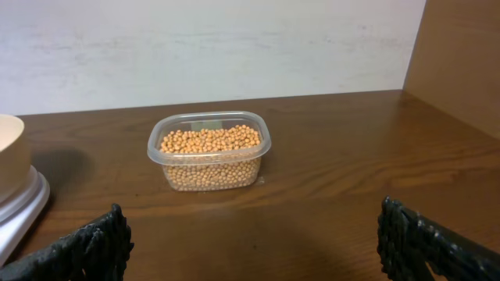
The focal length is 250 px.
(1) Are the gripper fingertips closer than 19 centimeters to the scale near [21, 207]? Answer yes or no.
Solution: No.
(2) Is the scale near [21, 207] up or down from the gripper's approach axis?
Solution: Down.
